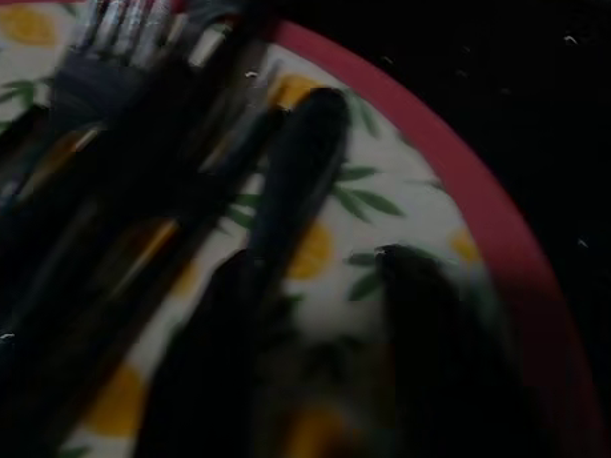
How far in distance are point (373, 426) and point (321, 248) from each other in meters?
0.039

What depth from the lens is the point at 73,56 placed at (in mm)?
135

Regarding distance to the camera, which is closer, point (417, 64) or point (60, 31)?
point (60, 31)

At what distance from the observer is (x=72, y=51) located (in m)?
0.136

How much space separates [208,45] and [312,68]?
0.030 m

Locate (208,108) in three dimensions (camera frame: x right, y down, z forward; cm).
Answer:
(-2.4, -3.0, 13.2)

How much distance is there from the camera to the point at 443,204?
5.17 inches

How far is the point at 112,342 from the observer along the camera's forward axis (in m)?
0.098

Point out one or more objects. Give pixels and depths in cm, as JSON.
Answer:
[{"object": "fork", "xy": [121, 7], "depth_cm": 14.6}]

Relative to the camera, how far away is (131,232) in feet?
0.346

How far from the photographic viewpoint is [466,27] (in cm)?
19.9

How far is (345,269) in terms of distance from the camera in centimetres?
12.3

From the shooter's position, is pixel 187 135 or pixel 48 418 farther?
pixel 187 135

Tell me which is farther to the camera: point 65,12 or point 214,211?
point 65,12

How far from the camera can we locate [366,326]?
0.118 metres

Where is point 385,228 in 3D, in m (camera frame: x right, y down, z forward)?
(0.019, 0.000, 0.128)

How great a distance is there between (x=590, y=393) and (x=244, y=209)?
3.06 inches

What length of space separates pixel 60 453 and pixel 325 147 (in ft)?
0.275
